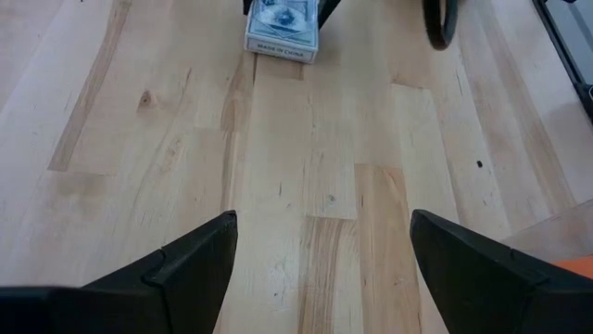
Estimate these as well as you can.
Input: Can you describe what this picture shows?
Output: A small box with a blue and white design sits near the top of a light wooden surface, with dark gripper fingers reaching in from the bottom and other dark objects partly visible at the top and right.
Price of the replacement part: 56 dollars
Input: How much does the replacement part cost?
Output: The replacement part costs 56 dollars.
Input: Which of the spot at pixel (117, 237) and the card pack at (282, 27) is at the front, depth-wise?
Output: the spot at pixel (117, 237)
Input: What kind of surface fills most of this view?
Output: It is a light-coloured wooden surface made of joined strips.
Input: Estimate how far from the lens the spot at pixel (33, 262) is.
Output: approximately 17.8 cm
